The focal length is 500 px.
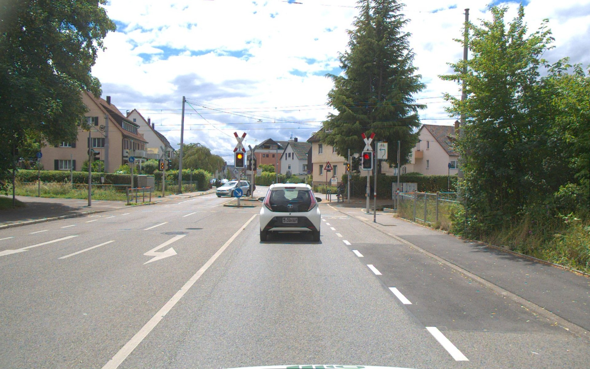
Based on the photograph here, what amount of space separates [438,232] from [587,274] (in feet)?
24.1

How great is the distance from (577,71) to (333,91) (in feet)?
122

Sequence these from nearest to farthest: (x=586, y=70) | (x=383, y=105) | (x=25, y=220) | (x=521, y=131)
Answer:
1. (x=586, y=70)
2. (x=521, y=131)
3. (x=25, y=220)
4. (x=383, y=105)

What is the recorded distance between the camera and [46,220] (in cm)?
1886

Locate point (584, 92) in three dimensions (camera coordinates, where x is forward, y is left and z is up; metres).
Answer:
(9.61, -5.52, 1.64)

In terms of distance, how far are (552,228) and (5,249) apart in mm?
12128

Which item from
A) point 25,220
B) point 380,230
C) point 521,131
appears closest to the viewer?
point 521,131

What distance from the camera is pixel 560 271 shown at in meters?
8.37

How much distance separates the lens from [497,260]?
380 inches

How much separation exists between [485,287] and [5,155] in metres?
21.7

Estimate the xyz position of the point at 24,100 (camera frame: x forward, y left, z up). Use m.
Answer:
(19.32, 10.73, 3.01)

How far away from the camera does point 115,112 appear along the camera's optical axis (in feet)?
256

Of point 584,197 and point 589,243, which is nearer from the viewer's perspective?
point 589,243

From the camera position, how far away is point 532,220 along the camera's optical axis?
39.2ft

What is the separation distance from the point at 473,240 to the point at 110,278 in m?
8.99

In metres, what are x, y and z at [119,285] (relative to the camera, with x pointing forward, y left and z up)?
(7.31, 2.66, -1.46)

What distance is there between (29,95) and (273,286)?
55.0ft

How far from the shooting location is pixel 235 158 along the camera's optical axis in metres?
30.5

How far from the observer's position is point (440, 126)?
253 feet

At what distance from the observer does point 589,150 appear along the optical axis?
423 inches

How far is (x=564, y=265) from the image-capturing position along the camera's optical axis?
8785 mm

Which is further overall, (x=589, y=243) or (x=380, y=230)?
(x=380, y=230)

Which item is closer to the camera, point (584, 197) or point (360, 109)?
point (584, 197)
